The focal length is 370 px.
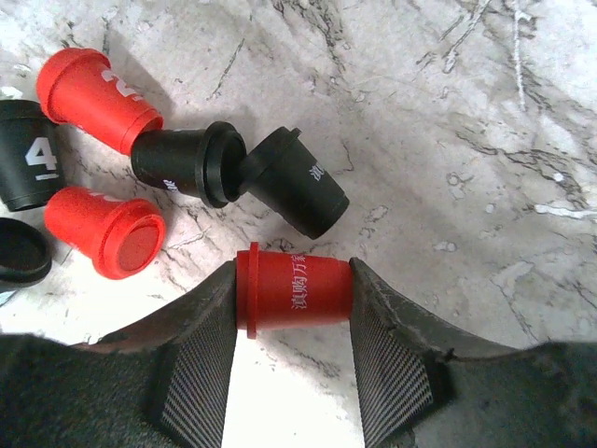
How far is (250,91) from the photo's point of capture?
0.17 meters

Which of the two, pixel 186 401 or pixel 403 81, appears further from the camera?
pixel 403 81

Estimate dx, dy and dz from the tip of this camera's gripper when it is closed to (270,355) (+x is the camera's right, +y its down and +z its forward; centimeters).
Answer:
(-0.8, 4.2, 2.1)

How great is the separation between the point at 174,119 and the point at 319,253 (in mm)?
94

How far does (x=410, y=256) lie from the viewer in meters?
0.17

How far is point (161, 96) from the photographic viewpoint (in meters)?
0.18

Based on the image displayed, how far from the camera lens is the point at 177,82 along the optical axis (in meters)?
0.18

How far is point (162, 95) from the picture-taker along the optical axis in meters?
0.18

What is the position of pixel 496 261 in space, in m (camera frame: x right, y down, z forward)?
(0.089, 0.016, 0.166)

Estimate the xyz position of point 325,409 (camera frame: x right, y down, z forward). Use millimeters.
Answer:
(11, 84, 168)

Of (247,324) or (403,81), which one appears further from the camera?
(403,81)

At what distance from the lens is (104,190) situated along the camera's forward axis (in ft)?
0.58

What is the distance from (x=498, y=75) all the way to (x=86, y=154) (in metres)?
0.20

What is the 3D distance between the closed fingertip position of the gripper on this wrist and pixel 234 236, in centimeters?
3.7

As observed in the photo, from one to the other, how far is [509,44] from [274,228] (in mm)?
139

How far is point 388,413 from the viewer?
3.36 inches

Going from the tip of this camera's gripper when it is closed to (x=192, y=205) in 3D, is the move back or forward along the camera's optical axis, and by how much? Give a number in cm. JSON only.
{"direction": "forward", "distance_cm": 2.5}

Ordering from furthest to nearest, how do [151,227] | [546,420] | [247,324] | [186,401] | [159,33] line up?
[159,33], [151,227], [247,324], [186,401], [546,420]

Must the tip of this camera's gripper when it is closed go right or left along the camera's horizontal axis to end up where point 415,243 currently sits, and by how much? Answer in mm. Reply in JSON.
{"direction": "right", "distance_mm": 59}

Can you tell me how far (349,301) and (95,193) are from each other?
0.12 meters

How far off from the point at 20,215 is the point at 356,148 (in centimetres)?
16.7

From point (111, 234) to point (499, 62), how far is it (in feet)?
0.61

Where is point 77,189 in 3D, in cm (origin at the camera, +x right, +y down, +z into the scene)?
(-9.7, -1.6, 15.9)

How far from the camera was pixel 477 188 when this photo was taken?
0.549ft

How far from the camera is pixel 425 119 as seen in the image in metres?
0.17

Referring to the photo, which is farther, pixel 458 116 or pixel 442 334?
pixel 458 116

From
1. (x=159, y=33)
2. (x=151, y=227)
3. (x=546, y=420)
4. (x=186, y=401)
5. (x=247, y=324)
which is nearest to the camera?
(x=546, y=420)
